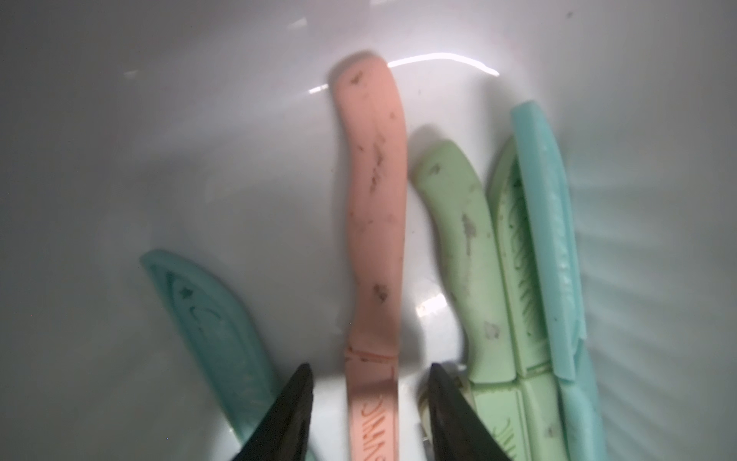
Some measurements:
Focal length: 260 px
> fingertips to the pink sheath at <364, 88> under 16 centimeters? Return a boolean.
true
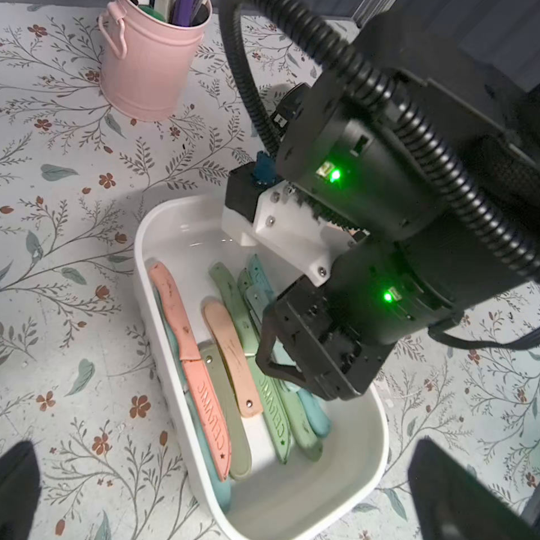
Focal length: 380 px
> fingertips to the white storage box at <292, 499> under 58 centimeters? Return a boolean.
true
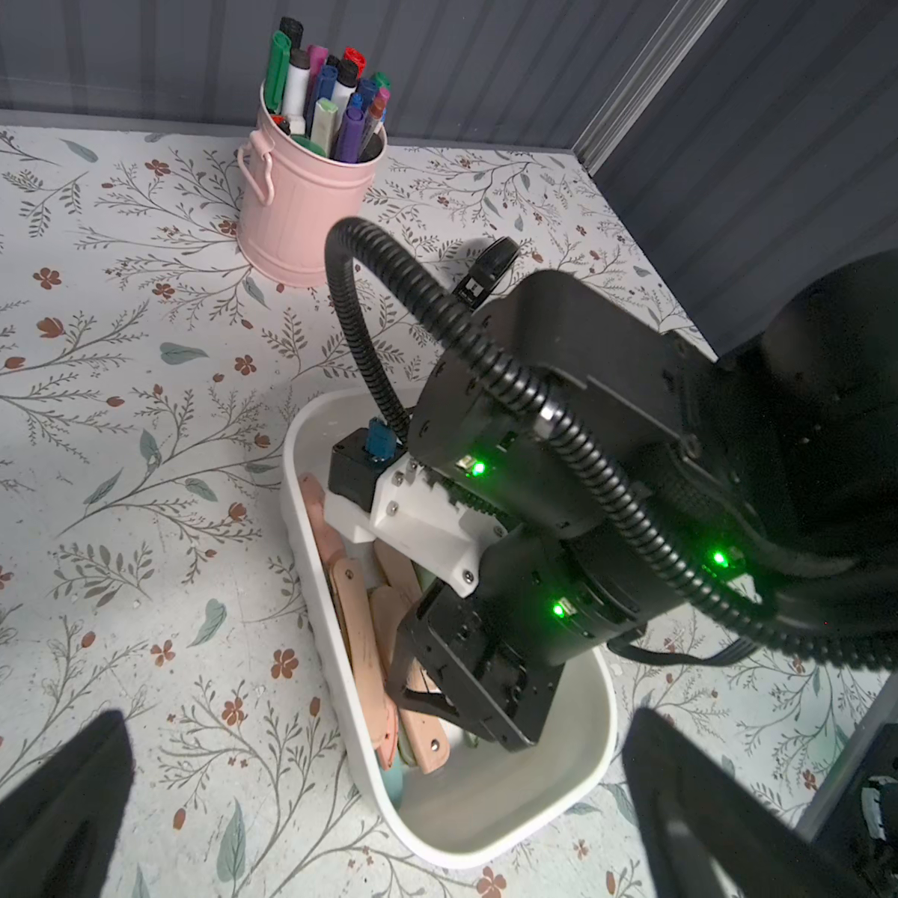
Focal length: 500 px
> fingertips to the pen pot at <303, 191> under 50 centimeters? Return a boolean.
true
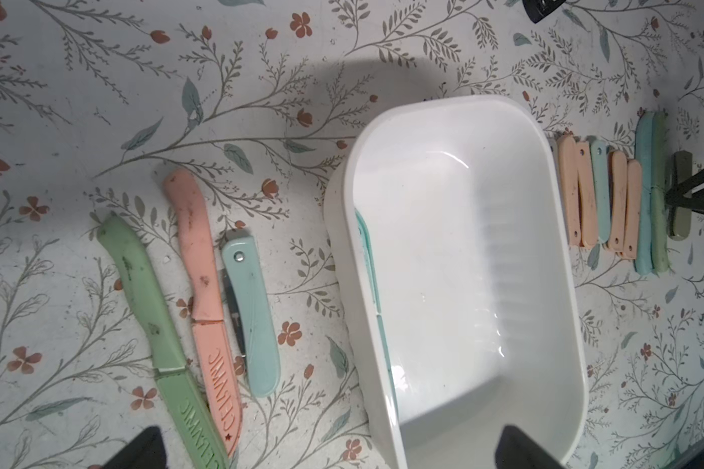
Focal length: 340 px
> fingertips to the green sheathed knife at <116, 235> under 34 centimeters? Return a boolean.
true
